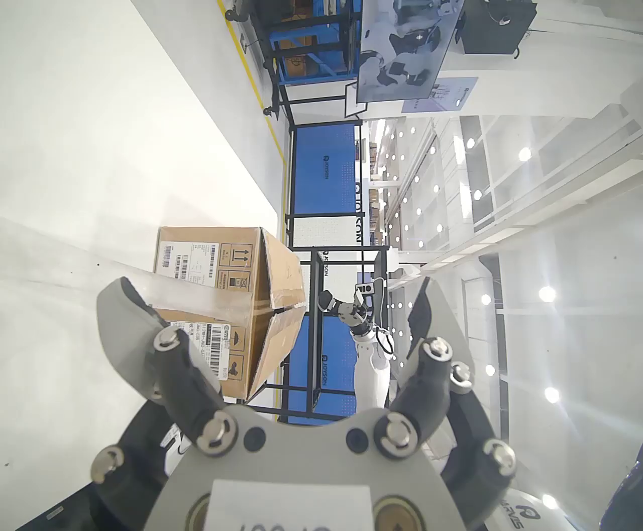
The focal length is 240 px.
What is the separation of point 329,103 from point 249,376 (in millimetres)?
3923

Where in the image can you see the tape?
[201,299]

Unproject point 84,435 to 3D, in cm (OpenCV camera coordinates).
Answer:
(-24.8, 18.4, 24.5)

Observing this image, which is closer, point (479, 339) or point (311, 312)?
point (311, 312)

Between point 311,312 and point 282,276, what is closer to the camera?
point 282,276

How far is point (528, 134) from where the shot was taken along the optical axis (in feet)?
12.105

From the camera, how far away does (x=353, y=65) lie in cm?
246.5

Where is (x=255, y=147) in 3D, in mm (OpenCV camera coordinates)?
(-527, -1258, 2449)

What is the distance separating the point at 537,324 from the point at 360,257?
338.4 cm

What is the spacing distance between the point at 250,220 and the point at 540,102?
468.5 cm

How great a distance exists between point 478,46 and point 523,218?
2.734 metres

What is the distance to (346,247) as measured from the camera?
115.0 cm

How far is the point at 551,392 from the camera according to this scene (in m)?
3.479

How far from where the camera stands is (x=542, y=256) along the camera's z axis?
3.931m

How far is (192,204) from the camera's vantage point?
17.43 inches

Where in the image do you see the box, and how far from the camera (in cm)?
(211, 256), 35.0 cm

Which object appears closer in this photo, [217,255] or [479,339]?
[217,255]

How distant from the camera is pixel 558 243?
3703 millimetres

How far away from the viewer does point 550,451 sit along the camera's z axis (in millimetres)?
3237
